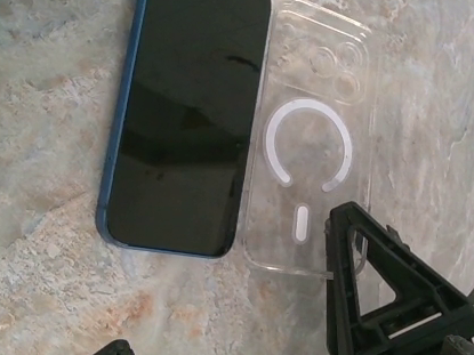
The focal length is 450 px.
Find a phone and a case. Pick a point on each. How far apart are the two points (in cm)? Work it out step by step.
Phone: at (192, 75), depth ≈ 20.5 cm
Case: at (311, 146), depth ≈ 28.5 cm
Difference across the image ≈ 6.4 cm
Depth difference = 28.5 − 20.5 = 8.0 cm
Total distance = √(difference across the image² + depth difference²) = √(6.4² + 8.0²) = 10.2 cm
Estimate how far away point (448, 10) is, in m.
0.449
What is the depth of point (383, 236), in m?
0.230
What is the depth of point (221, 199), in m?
0.219
